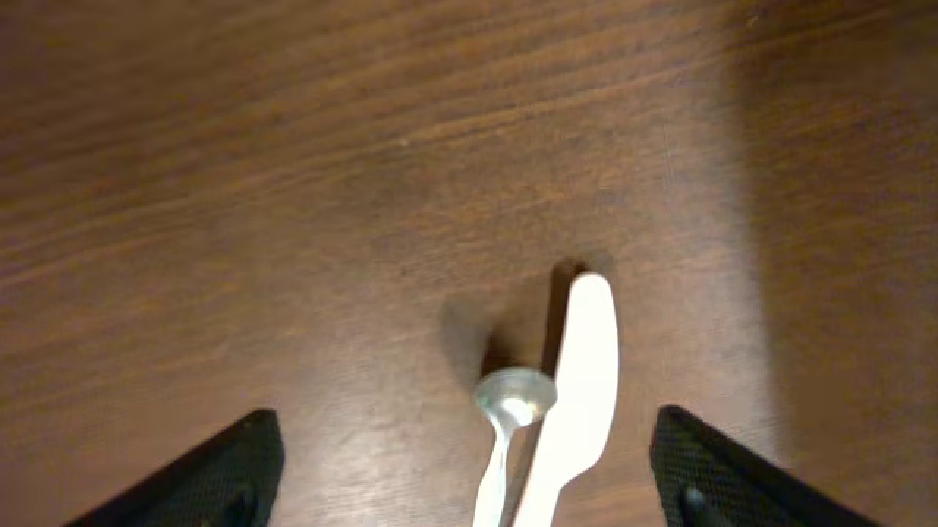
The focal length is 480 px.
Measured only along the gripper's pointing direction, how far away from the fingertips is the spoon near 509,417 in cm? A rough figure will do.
About 5 centimetres

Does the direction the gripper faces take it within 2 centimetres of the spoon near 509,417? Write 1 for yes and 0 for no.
0

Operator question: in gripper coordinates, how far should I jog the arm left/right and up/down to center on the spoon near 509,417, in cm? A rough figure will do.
1 centimetre right, 4 centimetres down

